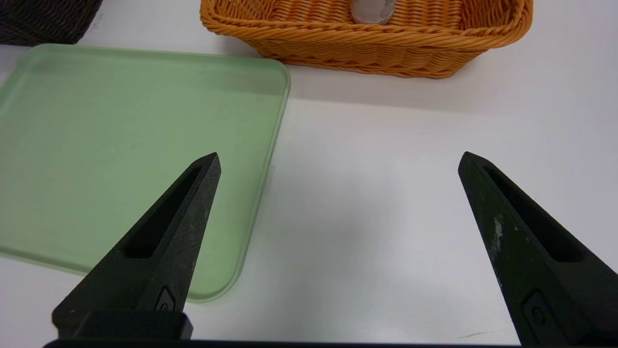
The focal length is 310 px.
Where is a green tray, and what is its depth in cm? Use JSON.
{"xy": [114, 114], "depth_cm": 37.6}
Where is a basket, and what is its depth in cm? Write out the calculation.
Location: (301, 32)
Edge pixels: (240, 38), (518, 38)
Size in the image = 518 - 240 = 278 px
Real size ≈ 24.9 cm
Depth = focal length * real size / size in the image = 310 * 24.9 / 278 = 27.8 cm
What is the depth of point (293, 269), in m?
0.28
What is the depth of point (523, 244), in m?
0.08
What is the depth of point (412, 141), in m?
0.32
